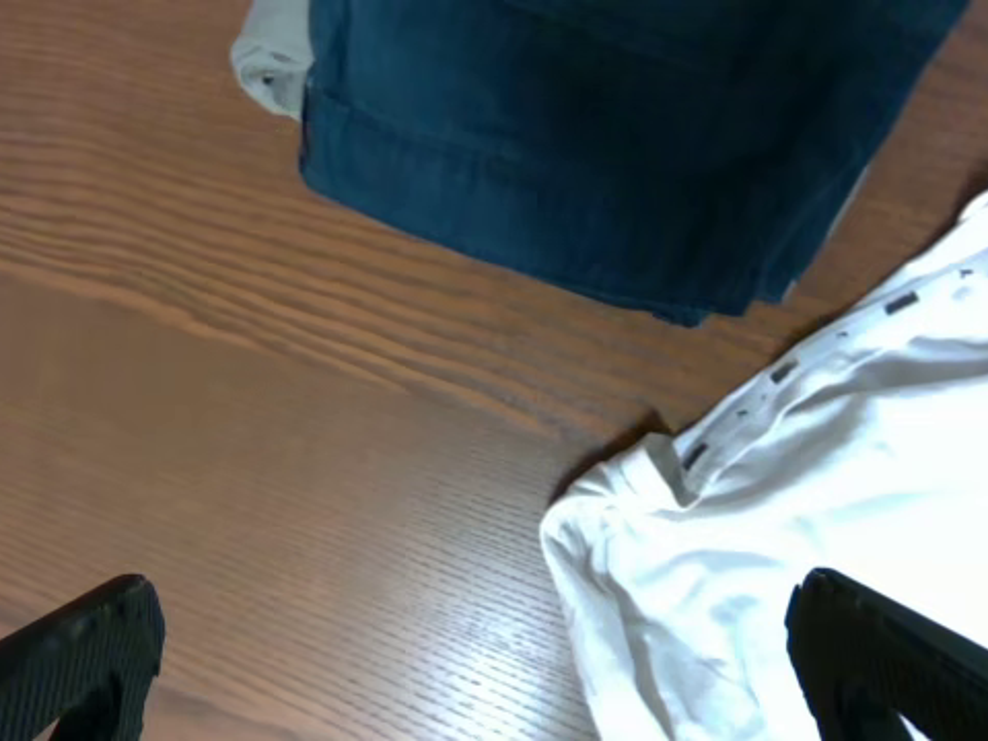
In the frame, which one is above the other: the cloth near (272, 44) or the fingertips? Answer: the cloth near (272, 44)
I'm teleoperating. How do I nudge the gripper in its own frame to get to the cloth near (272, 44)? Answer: left 9.1 centimetres, then up 7.3 centimetres, then forward 26.0 centimetres
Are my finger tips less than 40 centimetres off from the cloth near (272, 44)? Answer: yes
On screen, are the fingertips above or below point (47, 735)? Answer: above
